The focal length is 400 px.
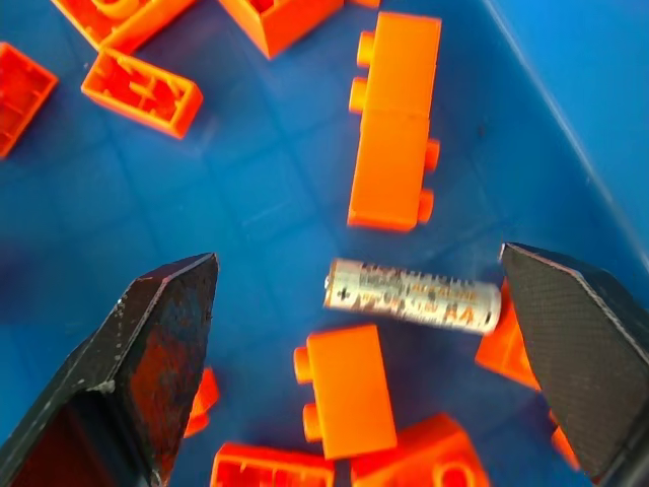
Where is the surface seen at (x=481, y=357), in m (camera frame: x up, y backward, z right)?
(-0.032, -0.112, 0.044)

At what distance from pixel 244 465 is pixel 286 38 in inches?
4.77

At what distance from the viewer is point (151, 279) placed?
74mm

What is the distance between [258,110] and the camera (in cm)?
12.5

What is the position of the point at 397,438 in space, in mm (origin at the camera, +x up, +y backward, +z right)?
(-51, -105, 19)

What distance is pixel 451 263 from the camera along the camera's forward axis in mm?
119

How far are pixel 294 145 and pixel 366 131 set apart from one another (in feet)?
0.081

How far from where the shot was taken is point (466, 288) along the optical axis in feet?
0.352

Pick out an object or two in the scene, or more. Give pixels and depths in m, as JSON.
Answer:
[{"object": "battery", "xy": [413, 295], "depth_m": 0.106}]

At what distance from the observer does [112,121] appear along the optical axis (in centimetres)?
12.5

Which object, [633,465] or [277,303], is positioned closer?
[633,465]

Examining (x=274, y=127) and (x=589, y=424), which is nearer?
(x=589, y=424)

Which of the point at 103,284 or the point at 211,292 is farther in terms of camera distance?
the point at 103,284

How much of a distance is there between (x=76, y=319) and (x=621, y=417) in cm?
13.0

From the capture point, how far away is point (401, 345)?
0.114m

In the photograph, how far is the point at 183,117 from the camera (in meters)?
0.118

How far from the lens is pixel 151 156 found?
12.3 cm

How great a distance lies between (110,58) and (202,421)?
10.9cm
